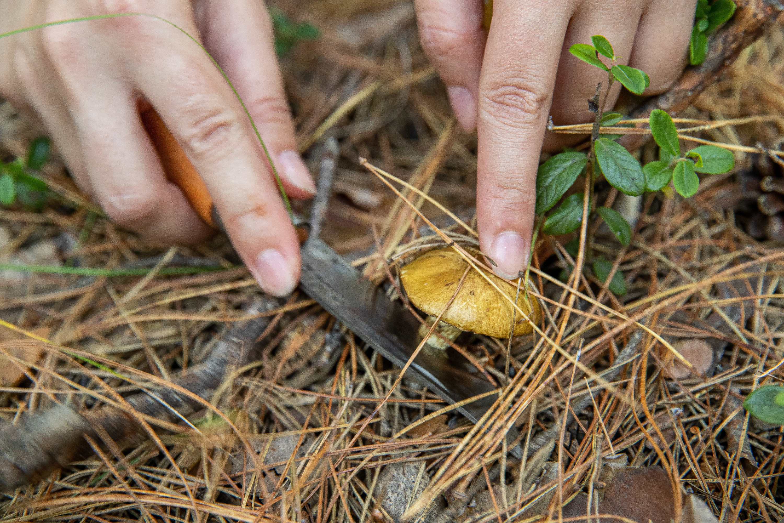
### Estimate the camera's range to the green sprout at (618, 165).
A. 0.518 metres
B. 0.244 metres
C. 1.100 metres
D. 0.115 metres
D. 0.115 metres

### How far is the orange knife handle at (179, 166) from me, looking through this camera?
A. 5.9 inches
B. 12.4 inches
A. 5.9 inches

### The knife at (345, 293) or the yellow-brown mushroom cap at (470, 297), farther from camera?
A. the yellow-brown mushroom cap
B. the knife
B. the knife

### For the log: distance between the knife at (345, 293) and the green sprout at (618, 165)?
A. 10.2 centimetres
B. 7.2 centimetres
B. 7.2 centimetres

